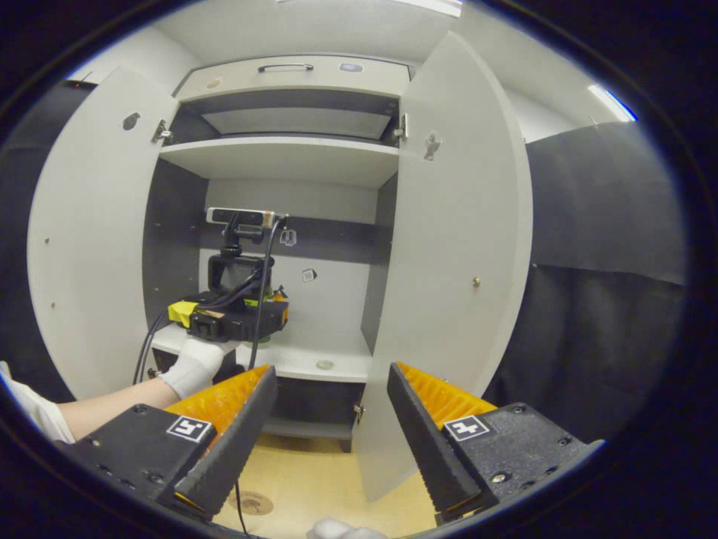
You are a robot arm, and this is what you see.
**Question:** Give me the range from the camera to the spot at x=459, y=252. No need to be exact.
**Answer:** I'd say 20 cm.

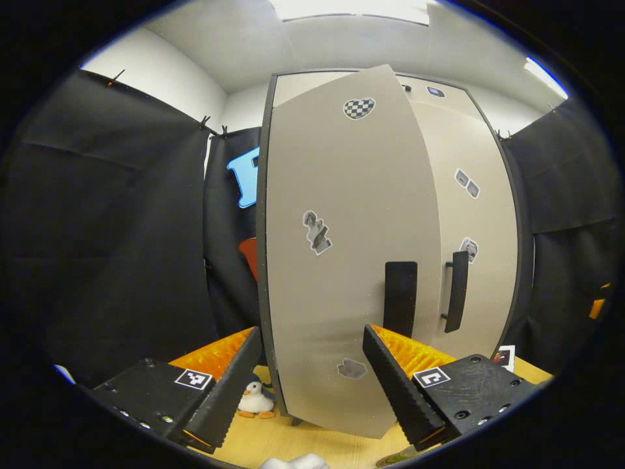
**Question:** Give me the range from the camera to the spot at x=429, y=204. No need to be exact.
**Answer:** I'd say 20 cm.

